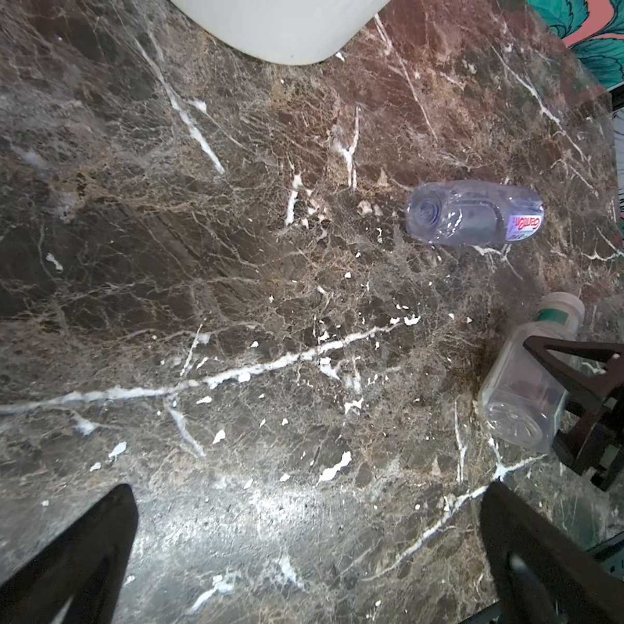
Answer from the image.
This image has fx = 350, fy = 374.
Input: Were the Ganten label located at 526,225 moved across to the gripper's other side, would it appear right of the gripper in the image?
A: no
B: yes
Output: A: no
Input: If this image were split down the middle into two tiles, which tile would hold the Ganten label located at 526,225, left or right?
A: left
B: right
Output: B: right
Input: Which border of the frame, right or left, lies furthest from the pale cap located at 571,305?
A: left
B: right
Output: A: left
